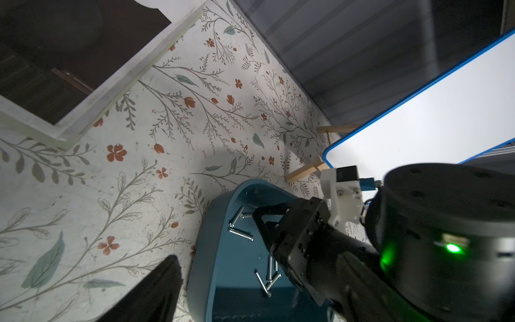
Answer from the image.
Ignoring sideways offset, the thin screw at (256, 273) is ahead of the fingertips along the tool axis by 9.9 cm.
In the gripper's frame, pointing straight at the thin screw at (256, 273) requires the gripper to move down.
